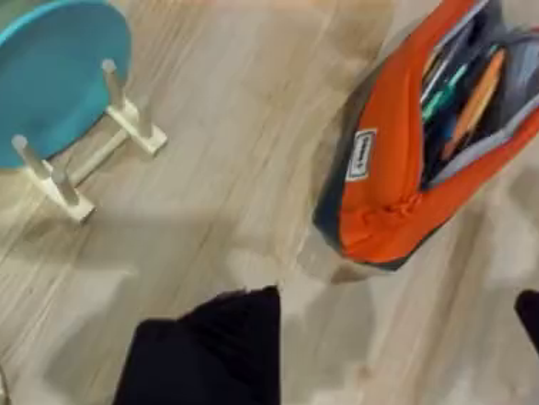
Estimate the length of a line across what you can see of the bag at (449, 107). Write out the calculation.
Physical span ≈ 22.6 cm
Edges: (325, 238), (524, 29)
Span in the image = sqrt((524 - 325)^2 + (238 - 29)^2) = 289 px
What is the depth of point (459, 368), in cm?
41.1
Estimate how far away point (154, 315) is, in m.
0.357
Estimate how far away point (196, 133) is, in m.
0.377
